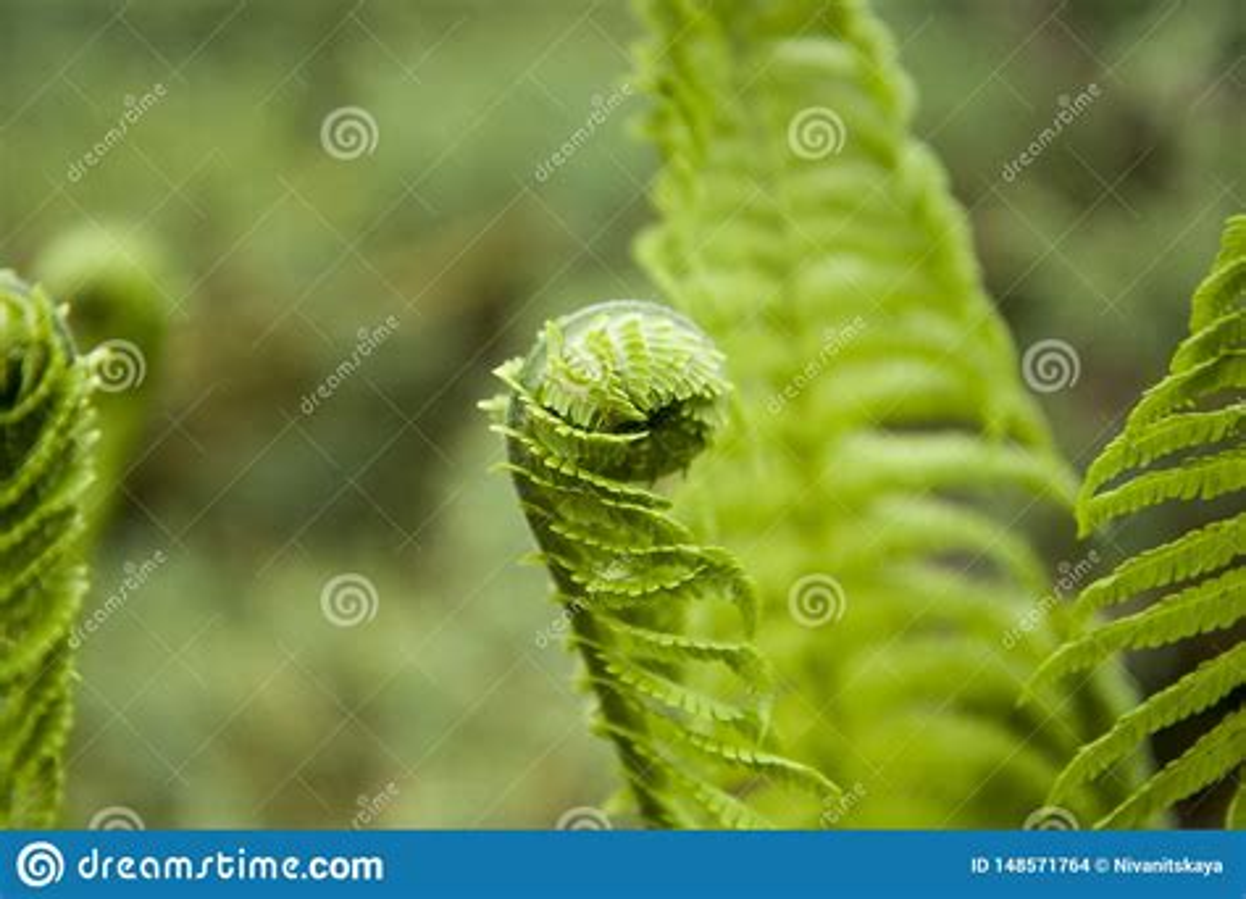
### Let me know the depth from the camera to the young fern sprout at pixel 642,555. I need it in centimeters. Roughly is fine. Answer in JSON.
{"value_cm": 56}

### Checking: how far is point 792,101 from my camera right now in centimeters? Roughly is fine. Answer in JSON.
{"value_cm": 78}

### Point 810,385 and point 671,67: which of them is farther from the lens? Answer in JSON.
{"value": "point 810,385"}

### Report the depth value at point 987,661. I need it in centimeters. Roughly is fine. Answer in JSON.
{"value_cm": 76}

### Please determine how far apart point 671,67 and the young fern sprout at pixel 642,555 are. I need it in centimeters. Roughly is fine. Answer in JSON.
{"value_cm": 16}

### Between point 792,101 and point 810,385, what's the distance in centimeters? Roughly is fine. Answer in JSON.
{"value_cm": 8}

